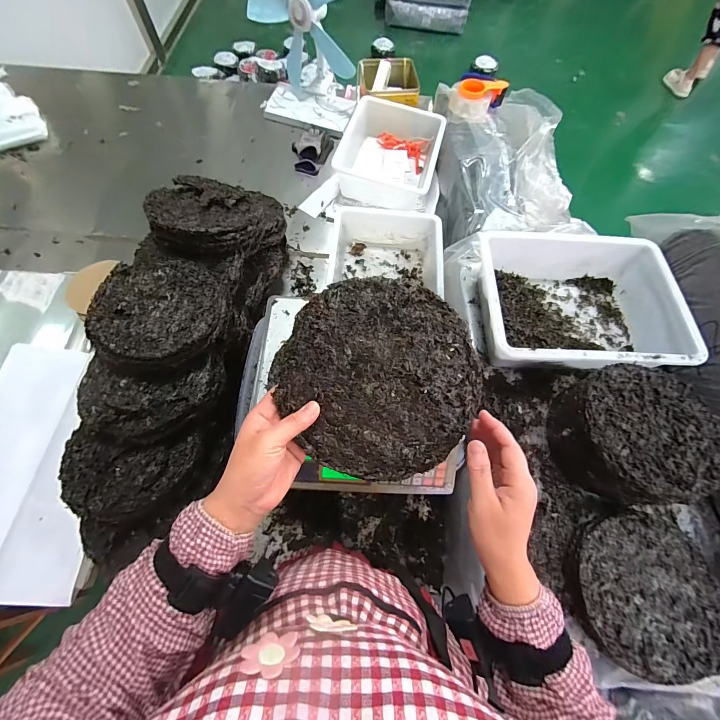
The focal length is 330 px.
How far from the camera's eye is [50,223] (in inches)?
48.23

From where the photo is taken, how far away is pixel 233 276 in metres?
0.638

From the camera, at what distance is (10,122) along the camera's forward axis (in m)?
1.031

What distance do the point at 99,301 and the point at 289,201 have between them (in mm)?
647

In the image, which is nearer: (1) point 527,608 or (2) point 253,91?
(1) point 527,608

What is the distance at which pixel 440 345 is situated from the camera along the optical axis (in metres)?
0.343

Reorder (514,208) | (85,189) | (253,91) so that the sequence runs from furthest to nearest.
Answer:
(85,189) > (253,91) > (514,208)

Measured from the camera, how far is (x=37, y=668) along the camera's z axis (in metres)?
0.269

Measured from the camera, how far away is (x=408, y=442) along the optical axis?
351mm

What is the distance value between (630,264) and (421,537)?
71.1cm

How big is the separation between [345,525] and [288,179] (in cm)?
101.1

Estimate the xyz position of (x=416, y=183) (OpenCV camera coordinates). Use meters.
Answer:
(0.180, -0.569, 1.070)

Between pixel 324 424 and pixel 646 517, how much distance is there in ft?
1.750

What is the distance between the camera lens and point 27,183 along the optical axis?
1.117 m

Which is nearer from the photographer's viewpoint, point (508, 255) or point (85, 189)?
point (508, 255)

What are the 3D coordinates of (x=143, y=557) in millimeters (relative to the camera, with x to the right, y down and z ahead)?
(-198, 181, 305)

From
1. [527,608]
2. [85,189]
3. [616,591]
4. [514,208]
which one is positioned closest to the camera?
[527,608]

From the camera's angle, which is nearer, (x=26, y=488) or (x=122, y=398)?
(x=122, y=398)

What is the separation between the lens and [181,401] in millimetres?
530

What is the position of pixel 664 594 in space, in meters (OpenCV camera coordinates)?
(0.434, 0.335, 0.474)

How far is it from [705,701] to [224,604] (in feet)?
2.287

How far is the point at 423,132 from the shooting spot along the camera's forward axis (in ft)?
3.600

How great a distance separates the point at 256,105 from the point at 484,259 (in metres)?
1.021
